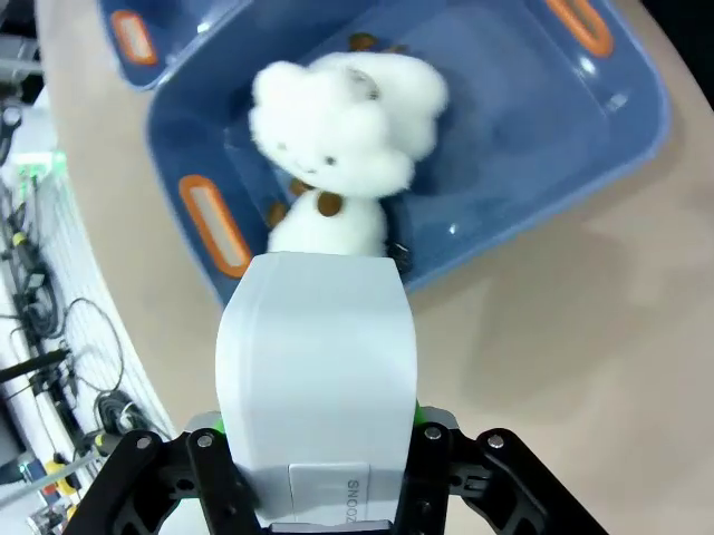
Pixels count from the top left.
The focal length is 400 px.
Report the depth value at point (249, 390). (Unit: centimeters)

Depth: 8.3 cm.

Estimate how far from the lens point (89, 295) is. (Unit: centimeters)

It's roughly 65.7 cm from the lens.

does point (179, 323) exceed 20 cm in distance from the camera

Yes

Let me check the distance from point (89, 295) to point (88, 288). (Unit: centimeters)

Roughly 1.5 cm in a straight line.

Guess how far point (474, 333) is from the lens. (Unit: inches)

Roughly 11.3 in from the viewpoint.

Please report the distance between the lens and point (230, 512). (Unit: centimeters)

Approximately 7.6 cm.

